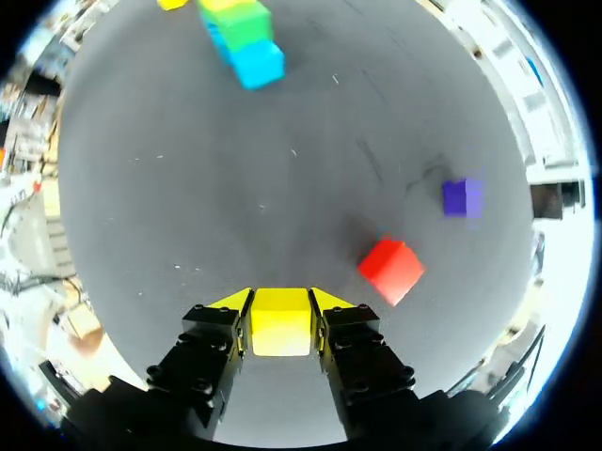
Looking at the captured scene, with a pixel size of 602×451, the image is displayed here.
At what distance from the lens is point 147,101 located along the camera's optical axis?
0.128 m

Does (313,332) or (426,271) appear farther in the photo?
(426,271)

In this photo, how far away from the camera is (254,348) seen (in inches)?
3.44

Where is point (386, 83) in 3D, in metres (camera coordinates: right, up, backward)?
(0.087, 0.120, -0.130)

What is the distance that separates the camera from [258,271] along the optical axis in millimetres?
136

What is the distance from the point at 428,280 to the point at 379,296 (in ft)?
0.170

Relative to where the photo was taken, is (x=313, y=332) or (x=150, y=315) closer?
(x=313, y=332)

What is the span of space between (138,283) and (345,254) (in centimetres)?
17.9

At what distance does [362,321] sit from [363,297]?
3.26 inches

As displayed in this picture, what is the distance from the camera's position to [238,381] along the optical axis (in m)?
0.143

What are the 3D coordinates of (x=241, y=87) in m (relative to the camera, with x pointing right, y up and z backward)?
(-0.037, 0.103, -0.129)

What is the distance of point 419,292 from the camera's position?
14.0 cm

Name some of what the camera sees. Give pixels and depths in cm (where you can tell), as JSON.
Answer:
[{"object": "purple cube", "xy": [462, 196]}, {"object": "held yellow cube", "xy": [281, 324], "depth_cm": 8.6}]

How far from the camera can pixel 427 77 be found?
0.425 feet

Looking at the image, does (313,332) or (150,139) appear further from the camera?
(150,139)

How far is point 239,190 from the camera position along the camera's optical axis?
5.23 inches

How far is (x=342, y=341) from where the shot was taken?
2.44 inches

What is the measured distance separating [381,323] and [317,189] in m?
0.127
